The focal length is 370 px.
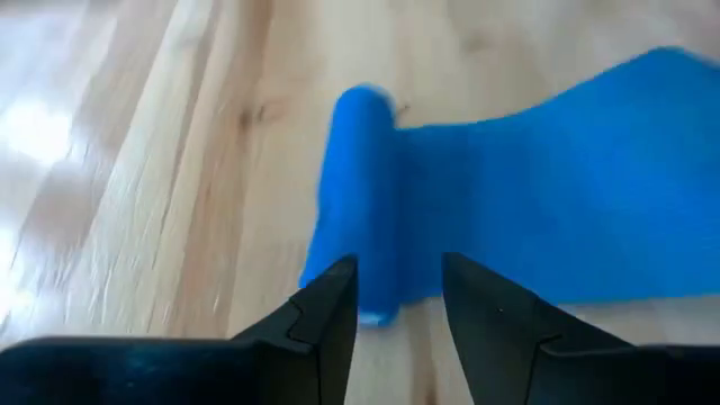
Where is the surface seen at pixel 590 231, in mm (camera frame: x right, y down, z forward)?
(99, 11, 157)

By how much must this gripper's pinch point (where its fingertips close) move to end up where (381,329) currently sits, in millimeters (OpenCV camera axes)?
(-2, 33, 44)

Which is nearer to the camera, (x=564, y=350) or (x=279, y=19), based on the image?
(x=564, y=350)

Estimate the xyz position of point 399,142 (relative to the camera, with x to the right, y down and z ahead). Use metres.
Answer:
(0.020, -0.034, 0.197)

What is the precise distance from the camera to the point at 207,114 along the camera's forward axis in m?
0.237

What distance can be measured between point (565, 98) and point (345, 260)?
0.163 metres

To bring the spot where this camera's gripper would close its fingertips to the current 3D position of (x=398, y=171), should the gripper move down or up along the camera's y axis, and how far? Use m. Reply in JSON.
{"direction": "up", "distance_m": 0.036}

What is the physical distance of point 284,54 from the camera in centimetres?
26.0

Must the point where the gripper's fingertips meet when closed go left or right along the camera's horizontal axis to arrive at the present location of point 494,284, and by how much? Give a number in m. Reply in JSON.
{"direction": "right", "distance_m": 0.019}

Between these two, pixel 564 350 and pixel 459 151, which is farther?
pixel 459 151

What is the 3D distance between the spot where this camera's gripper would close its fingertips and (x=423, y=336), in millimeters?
55

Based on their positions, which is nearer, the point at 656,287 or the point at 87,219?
the point at 656,287

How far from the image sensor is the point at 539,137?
0.183 meters

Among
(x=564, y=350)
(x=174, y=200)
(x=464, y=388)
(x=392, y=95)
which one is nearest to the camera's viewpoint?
(x=564, y=350)

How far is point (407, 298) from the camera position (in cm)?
15.7

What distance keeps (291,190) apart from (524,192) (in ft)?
0.384

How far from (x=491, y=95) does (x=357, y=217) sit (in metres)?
0.122

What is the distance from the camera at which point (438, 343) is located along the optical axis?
14.8cm

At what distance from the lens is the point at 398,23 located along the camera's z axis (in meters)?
0.264

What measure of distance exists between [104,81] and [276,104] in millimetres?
144

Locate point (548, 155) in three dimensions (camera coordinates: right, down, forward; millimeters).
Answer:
(91, -24, 178)

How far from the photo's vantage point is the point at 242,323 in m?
0.161

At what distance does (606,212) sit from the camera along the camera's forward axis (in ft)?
0.522

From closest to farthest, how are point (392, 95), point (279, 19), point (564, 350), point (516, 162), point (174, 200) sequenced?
point (564, 350), point (516, 162), point (174, 200), point (392, 95), point (279, 19)

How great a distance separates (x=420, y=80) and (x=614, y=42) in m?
0.125

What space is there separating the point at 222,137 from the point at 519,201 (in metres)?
0.173

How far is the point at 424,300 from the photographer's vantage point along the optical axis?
157 millimetres
